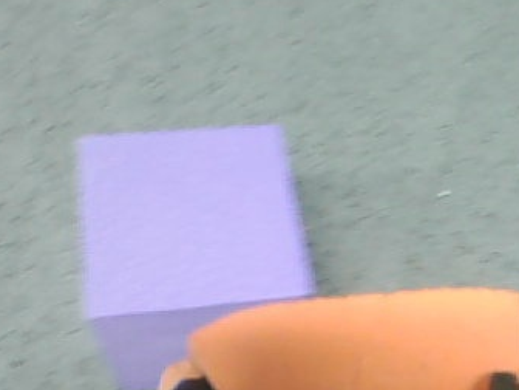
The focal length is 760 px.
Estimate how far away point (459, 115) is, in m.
0.327
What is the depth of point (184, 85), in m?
0.317
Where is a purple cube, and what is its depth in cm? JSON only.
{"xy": [193, 234], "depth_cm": 21.5}
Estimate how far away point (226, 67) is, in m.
0.325
